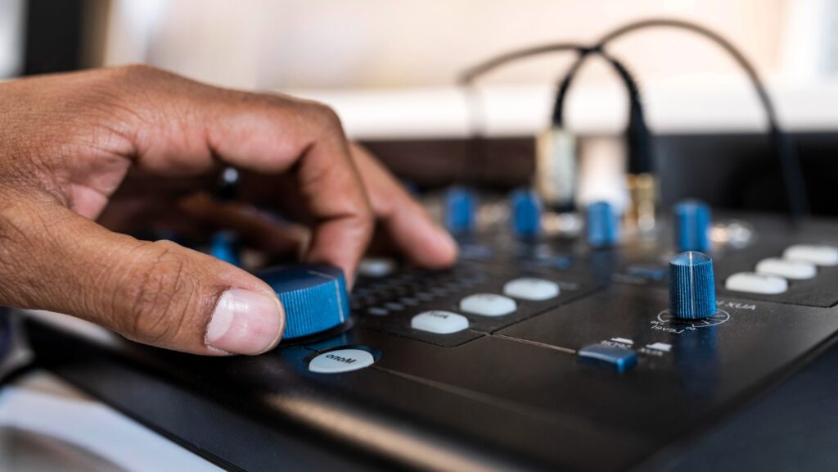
the metal connector seen at <556, 169> observed depth (cm):
41.7
more remote of pixel <714, 151> and the large blue knob seen at <309, 297>:
pixel <714, 151>
the gold plated connector seen at <642, 201> to the large blue knob seen at <309, 297> straight line (cm):
15.7
